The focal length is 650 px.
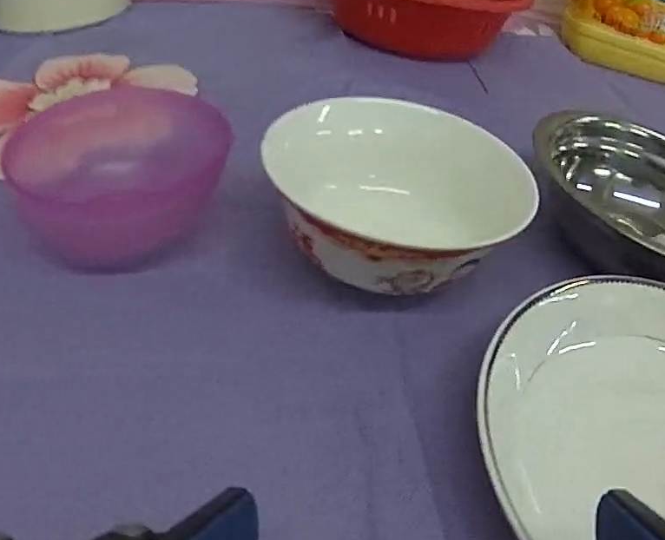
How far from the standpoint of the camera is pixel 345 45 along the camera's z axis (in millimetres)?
489

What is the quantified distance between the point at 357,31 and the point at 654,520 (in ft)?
1.498

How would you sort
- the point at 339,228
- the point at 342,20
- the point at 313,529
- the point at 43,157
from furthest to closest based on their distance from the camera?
1. the point at 342,20
2. the point at 43,157
3. the point at 339,228
4. the point at 313,529

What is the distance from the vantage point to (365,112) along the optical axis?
0.963ft

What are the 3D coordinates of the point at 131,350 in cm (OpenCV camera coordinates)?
(-7.5, 2.8, 23.0)

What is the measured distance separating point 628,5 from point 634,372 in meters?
0.440

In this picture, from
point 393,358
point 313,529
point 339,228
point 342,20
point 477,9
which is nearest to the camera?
point 313,529

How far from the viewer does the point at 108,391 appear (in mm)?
214

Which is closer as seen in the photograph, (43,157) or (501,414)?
(501,414)

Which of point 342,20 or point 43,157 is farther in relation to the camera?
point 342,20

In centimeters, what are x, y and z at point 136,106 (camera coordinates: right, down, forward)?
(-9.5, -7.9, 29.5)

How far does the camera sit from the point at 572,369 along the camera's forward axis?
23.4 cm

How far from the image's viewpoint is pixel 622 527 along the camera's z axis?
11.3 cm

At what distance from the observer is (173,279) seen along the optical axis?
26.1cm

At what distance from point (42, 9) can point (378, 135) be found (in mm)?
333

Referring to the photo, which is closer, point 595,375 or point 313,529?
point 313,529

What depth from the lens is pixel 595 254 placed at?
285mm

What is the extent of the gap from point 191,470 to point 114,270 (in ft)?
0.335

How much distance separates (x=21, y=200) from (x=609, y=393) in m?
0.240

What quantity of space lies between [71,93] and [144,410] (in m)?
0.254

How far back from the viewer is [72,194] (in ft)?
0.930

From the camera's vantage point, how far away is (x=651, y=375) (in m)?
0.240

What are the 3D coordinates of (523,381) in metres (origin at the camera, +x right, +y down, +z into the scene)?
(0.067, 0.039, 0.219)
